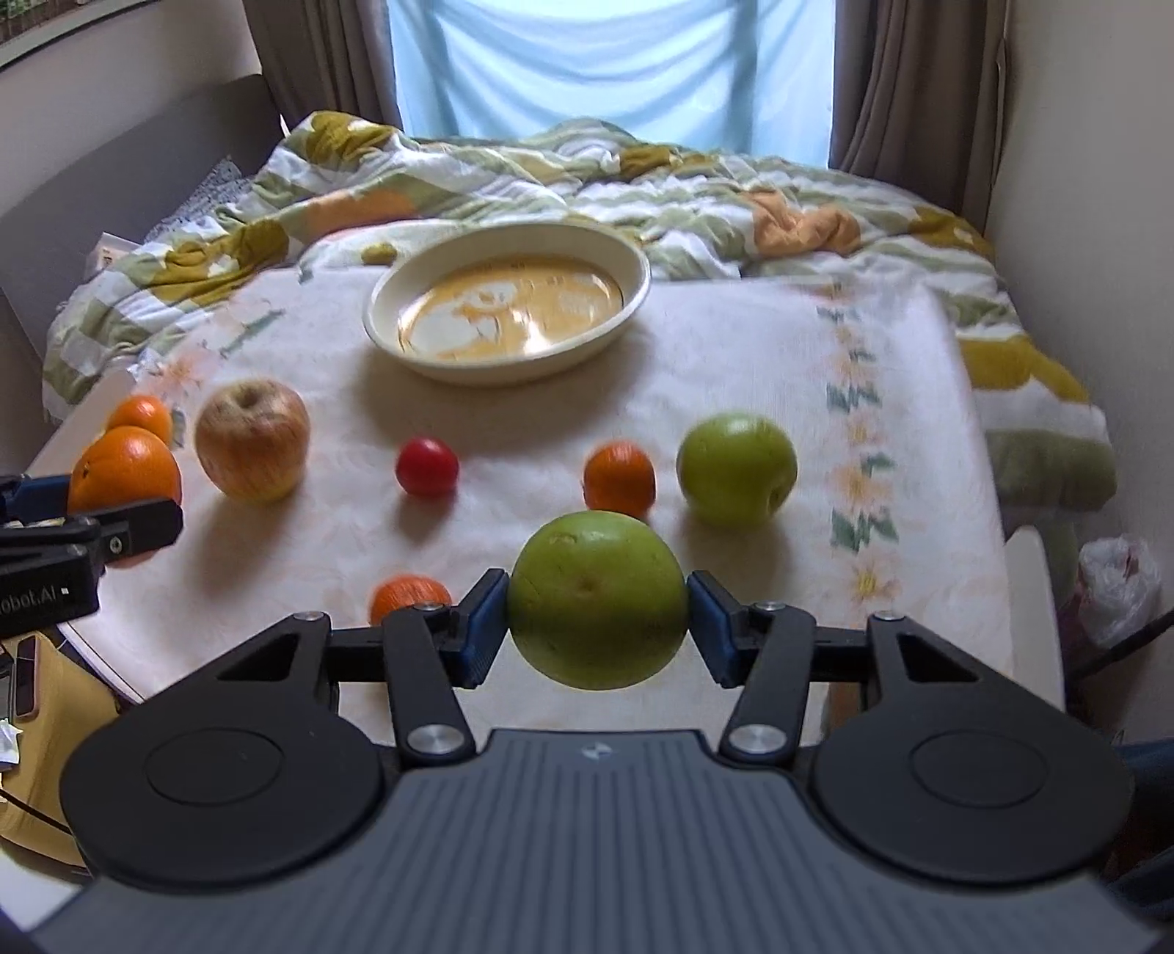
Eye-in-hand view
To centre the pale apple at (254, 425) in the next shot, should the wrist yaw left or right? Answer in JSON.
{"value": "left"}
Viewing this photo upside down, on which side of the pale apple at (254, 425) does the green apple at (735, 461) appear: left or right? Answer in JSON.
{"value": "left"}
